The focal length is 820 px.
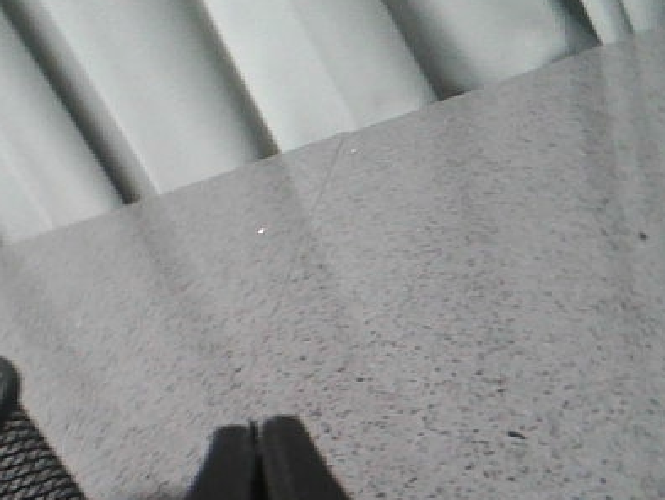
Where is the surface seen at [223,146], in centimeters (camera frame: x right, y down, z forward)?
(-9.1, -8.7, 68.7)

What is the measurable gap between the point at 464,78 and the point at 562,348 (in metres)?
0.383

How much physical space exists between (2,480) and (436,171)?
1.122ft

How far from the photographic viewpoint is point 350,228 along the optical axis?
49.1cm

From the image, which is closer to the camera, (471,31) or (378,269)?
(378,269)

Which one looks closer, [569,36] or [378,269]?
[378,269]

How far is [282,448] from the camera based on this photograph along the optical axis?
3.97 inches

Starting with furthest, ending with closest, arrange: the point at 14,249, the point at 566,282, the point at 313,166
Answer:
the point at 14,249
the point at 313,166
the point at 566,282

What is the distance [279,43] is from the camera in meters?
0.628

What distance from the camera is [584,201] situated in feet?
1.341

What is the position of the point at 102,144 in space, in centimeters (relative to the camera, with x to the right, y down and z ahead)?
(-20.5, -9.4, 72.2)

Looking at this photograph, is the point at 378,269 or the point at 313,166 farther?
the point at 313,166

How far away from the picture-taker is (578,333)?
0.325 meters

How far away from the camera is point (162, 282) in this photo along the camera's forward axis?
53.3cm

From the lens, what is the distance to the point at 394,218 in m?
0.479

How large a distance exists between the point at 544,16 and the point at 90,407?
42.9 cm

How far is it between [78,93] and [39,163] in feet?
0.227

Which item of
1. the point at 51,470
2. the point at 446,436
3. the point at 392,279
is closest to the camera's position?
the point at 51,470

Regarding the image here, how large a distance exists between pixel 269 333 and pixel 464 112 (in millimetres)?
244

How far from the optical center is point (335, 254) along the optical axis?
46.7cm

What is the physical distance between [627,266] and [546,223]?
0.201ft

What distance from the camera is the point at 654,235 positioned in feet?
1.189

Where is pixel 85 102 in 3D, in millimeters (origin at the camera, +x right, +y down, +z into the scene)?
(-214, -128, 702)
